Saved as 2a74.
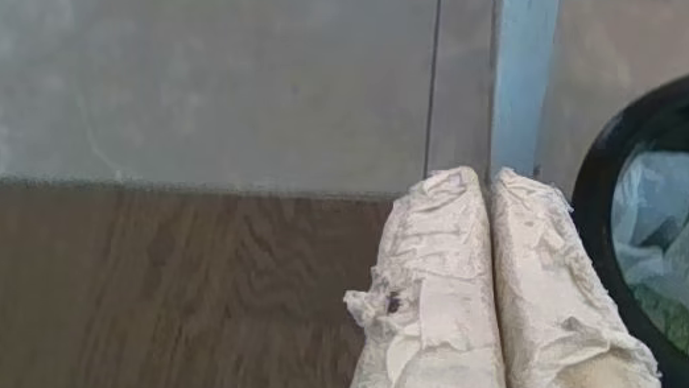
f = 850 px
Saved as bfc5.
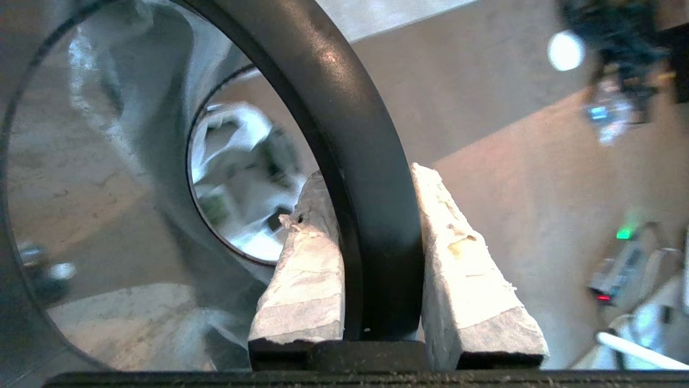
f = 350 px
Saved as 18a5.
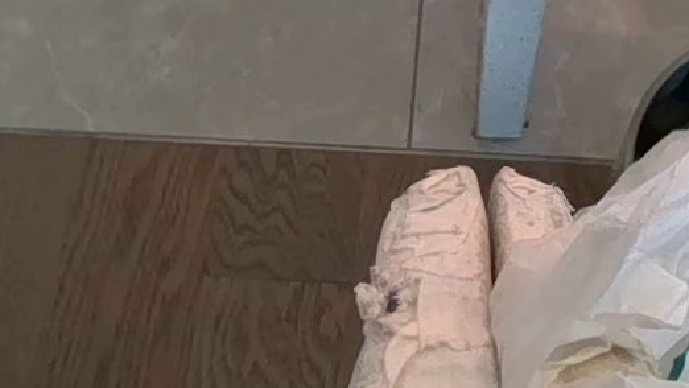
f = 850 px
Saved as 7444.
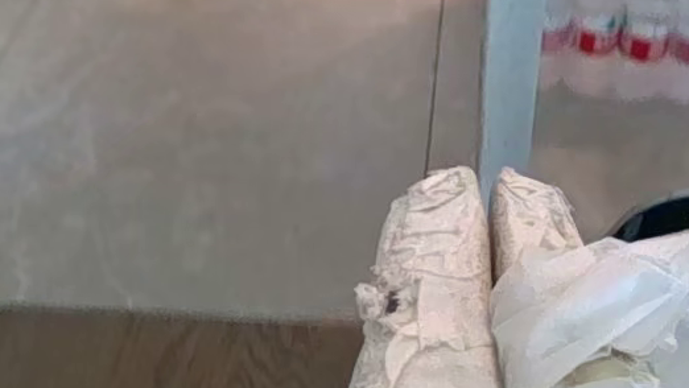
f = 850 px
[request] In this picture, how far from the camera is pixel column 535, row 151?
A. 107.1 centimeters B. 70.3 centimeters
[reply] A. 107.1 centimeters
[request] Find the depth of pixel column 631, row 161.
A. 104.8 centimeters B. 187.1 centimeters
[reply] A. 104.8 centimeters
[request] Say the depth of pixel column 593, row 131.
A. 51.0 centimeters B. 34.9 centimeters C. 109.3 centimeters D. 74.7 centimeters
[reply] C. 109.3 centimeters
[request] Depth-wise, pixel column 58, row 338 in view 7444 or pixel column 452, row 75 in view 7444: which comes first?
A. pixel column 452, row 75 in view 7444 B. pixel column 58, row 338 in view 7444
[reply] B. pixel column 58, row 338 in view 7444
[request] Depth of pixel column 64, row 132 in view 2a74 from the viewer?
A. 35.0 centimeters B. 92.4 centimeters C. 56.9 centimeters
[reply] B. 92.4 centimeters
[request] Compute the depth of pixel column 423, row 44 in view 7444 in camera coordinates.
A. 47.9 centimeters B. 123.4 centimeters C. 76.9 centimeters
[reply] B. 123.4 centimeters
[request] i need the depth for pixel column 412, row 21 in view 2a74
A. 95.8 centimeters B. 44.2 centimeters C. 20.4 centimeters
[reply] A. 95.8 centimeters
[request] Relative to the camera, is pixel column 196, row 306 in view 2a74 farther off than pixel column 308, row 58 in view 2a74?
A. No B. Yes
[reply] A. No
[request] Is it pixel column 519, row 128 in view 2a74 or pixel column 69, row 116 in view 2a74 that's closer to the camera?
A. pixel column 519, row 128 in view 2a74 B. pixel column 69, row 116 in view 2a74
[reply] A. pixel column 519, row 128 in view 2a74
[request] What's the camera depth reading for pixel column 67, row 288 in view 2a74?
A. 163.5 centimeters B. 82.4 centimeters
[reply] B. 82.4 centimeters
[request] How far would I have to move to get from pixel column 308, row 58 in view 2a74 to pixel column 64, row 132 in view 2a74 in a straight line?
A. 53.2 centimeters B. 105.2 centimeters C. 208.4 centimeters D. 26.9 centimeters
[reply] D. 26.9 centimeters
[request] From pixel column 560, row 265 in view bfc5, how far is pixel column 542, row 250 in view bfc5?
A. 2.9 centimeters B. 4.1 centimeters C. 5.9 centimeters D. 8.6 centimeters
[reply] D. 8.6 centimeters
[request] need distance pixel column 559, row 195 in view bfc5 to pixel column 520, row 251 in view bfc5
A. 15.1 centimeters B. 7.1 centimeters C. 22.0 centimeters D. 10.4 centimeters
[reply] C. 22.0 centimeters
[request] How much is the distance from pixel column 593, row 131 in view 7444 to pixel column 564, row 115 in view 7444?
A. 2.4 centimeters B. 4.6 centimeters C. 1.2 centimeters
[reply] B. 4.6 centimeters
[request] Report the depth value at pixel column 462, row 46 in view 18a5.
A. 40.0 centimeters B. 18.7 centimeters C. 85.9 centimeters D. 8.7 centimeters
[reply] C. 85.9 centimeters
